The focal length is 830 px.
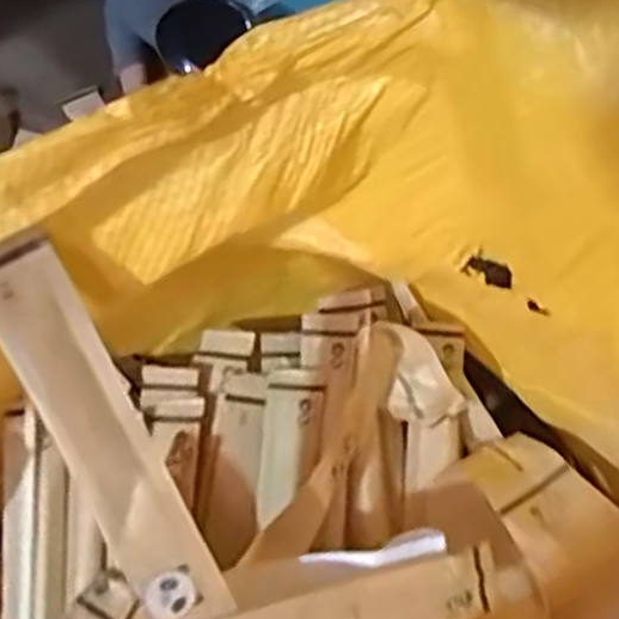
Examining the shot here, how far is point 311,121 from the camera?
239 mm

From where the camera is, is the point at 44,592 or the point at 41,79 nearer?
the point at 44,592

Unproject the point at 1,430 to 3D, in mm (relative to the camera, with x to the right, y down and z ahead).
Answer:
(-123, 47, 364)

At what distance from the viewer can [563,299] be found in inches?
9.60

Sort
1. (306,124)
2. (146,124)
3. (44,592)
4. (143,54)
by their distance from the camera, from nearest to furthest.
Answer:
1. (146,124)
2. (306,124)
3. (44,592)
4. (143,54)

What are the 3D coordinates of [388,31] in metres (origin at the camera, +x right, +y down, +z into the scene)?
(0.020, -0.070, 0.201)

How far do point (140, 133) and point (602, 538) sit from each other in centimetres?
26.9

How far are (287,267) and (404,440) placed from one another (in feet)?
0.304

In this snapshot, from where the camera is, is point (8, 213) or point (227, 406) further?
point (227, 406)

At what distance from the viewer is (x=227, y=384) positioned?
367mm

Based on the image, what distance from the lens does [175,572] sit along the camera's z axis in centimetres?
28.4

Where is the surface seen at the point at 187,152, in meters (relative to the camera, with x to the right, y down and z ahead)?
(-0.035, -0.045, 0.239)

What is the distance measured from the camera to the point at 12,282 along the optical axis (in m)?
0.239

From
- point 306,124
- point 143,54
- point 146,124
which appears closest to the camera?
point 146,124

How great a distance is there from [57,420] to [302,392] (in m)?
0.128

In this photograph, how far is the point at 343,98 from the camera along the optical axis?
235 millimetres

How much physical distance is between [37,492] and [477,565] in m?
0.177

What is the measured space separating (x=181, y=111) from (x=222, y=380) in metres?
0.172

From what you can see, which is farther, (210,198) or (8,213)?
(210,198)

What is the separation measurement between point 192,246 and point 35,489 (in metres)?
0.153

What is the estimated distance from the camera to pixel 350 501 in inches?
14.05

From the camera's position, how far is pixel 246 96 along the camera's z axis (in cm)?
22.2

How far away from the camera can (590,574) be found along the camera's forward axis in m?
0.366
